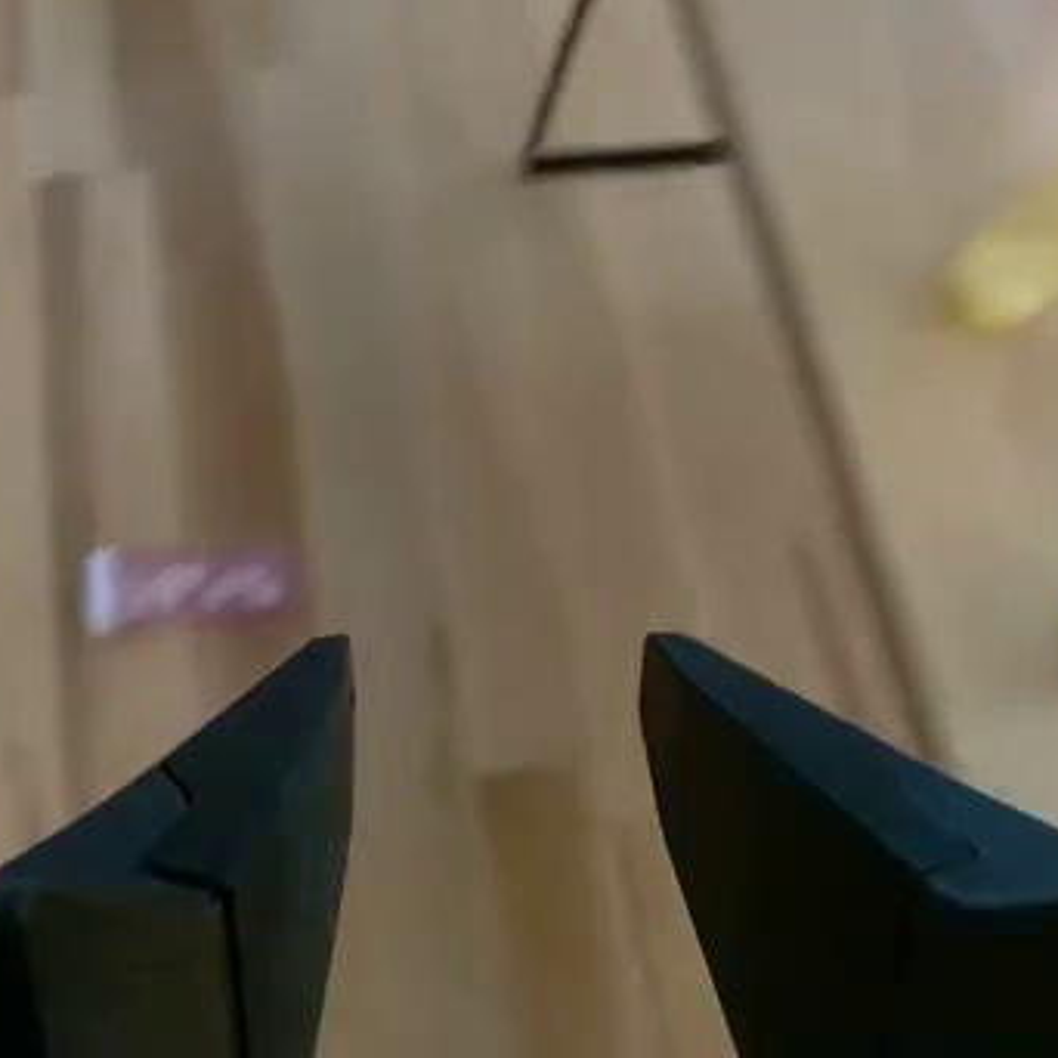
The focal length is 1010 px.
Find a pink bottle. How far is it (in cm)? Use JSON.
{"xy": [193, 589], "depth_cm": 34.1}
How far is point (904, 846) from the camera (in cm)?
6.2
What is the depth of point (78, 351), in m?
0.36
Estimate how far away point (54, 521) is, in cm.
34.4
